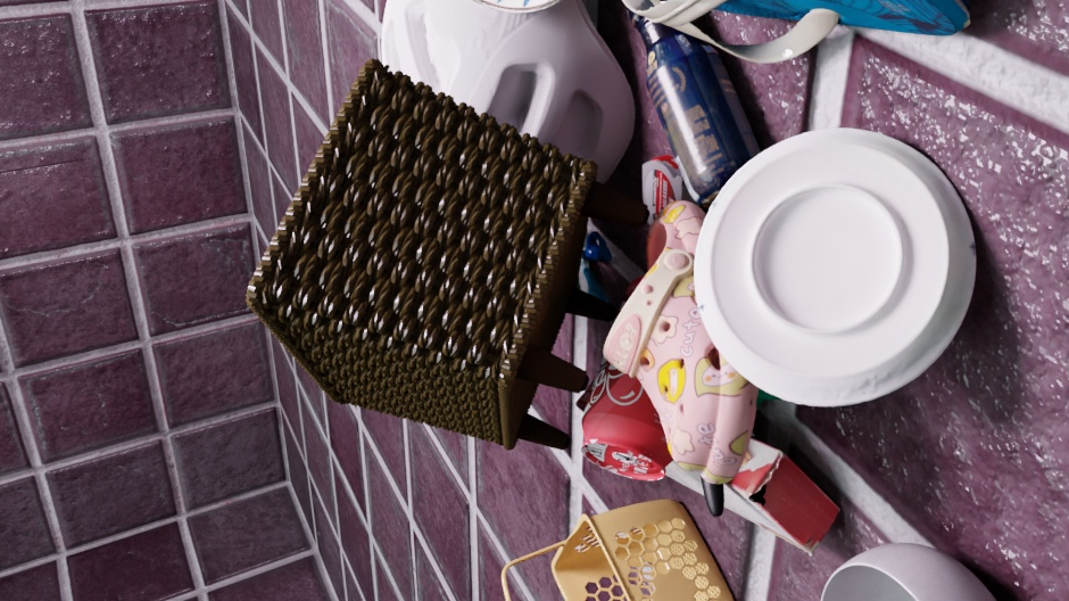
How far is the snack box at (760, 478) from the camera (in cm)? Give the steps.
Edges: (576, 403), (830, 528)
True span: about 21.9 cm
Span in the image = sqrt((830 - 576)^2 + (528 - 403)^2) = 283 px
Focal length: about 1040 px
Depth = focal length * true span / span in the image = 1040 * 21.9 / 283 = 80.5 cm
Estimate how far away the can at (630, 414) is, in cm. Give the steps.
Edges: (607, 362), (643, 481)
True span: about 9.1 cm
Span in the image = sqrt((643 - 607)^2 + (481 - 362)^2) = 124 px
Depth = focal length * true span / span in the image = 1040 * 9.1 / 124 = 76.3 cm
